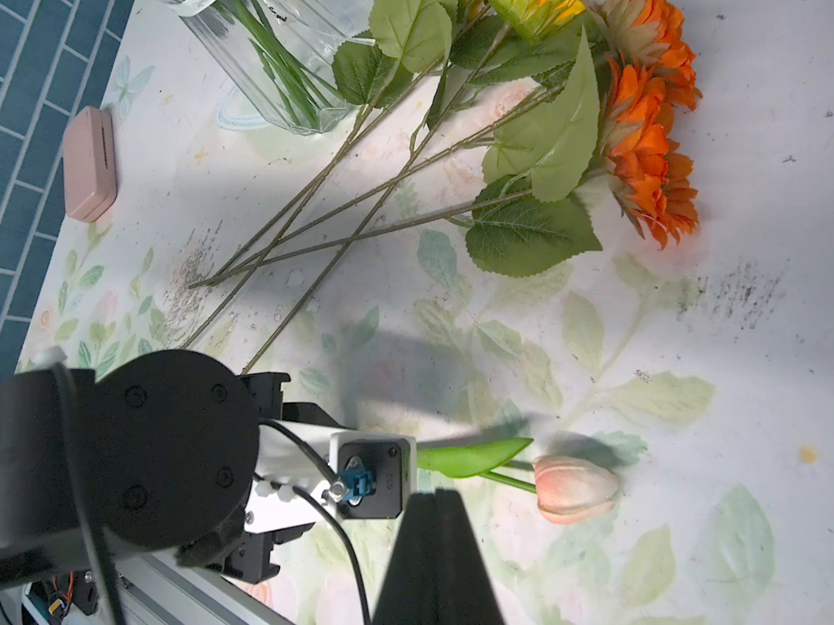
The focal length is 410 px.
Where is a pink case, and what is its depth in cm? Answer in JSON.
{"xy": [89, 149], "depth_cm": 55.9}
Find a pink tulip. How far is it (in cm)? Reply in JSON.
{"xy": [578, 487], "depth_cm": 23.3}
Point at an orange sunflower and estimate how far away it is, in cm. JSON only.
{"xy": [643, 20], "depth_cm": 22.9}
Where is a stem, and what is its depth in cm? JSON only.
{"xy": [501, 199], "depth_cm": 29.8}
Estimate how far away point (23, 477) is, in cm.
11.1
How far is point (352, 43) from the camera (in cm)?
34.3
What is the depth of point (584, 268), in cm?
28.0
